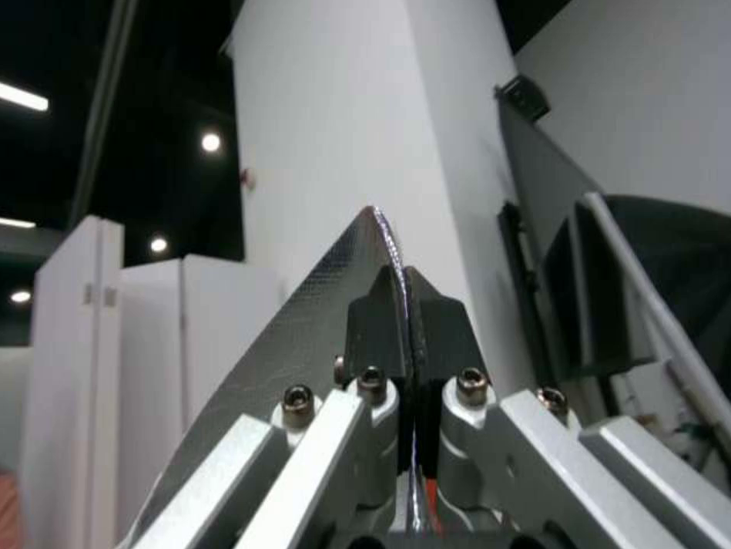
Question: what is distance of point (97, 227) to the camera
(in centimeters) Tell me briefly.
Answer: Point (97, 227) has a depth from the camera of 109.4 cm.

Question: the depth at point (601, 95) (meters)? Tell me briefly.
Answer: Seen from the camera, point (601, 95) lies at a depth of 2.635 m.

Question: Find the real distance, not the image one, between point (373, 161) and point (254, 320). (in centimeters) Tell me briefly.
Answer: Between point (373, 161) and point (254, 320), the distance is 65.2 cm.

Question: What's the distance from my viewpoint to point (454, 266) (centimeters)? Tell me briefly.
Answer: Point (454, 266) appears at a camera distance of 106.4 cm.

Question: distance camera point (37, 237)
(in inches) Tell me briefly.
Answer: The camera is separated from point (37, 237) by 130.8 in.

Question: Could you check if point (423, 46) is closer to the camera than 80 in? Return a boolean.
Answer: True

